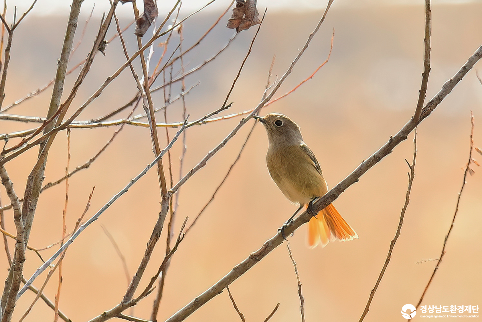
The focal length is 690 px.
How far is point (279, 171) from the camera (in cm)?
56.3
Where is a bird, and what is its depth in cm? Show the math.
Position in the image: (301, 179)
Edges: (267, 114), (332, 240)
Span in pixels = √((332 − 267)² + (240 − 114)²) = 142 px
Real span ≈ 11.8 cm
Distance = focal length × real span ÷ span in pixels = 690 × 11.8 ÷ 142 = 57.3 cm
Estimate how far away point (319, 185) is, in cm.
55.9
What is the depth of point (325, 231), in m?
0.58
